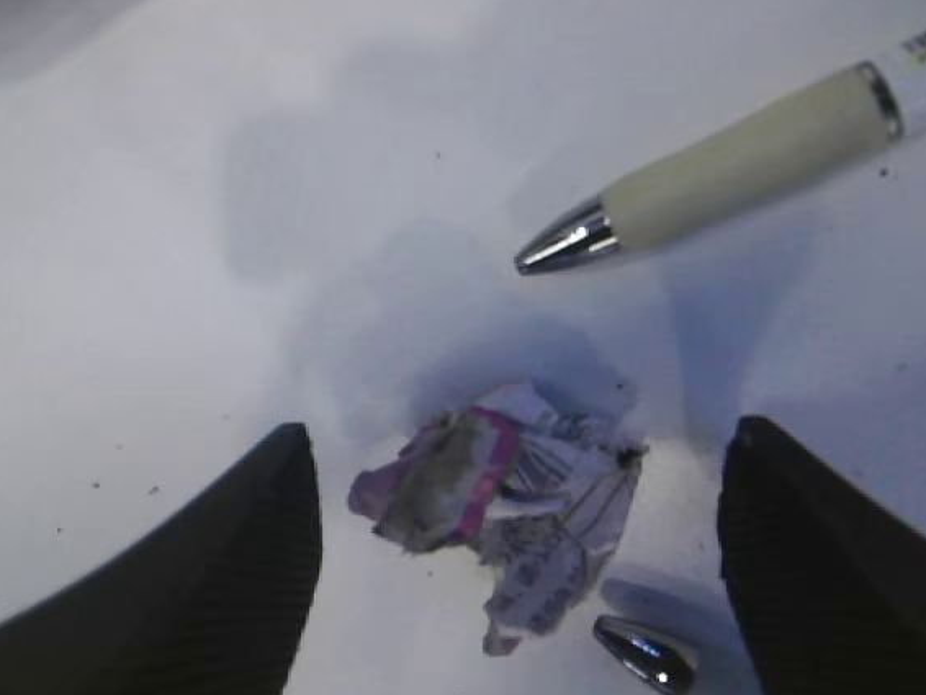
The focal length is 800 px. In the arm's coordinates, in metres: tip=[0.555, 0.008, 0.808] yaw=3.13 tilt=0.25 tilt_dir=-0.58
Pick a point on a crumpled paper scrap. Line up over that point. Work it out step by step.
Crumpled paper scrap: at (496, 504)
Where the gripper would land: (514, 443)
Gap right in the picture: about 0.000 m
Gap up in the picture: about -0.003 m
Picture right, in the arm's axes = (cos(yaw), sin(yaw)) = (cos(3.13), sin(3.13)) = (-1.000, 0.012)
Picture up, in the arm's axes = (-sin(yaw), cos(yaw)) = (-0.012, -1.000)
Move = gap right * picture right + gap up * picture up = 0.000 * (-1.000, 0.012) + (-0.003) * (-0.012, -1.000) = (0.000, 0.003) m
Goal = tip + move = (0.555, 0.008) + (0.000, 0.003) = (0.555, 0.011) m
Distance to move = sqrt(0.000^2 + 0.003^2) = 0.003 m
Lined up already (within 0.02 m)? 0.003 < 0.02, so yes
